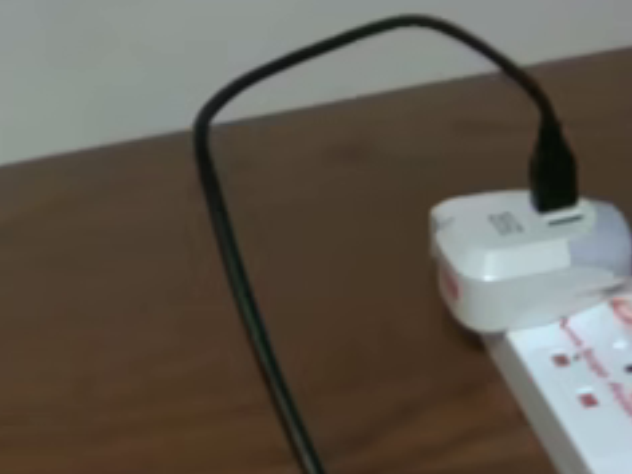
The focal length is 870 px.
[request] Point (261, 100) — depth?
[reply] 62.0 cm
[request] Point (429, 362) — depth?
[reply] 37.5 cm
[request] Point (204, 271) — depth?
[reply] 45.5 cm
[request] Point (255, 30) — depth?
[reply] 59.4 cm
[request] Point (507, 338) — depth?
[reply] 34.9 cm
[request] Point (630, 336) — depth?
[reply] 34.0 cm
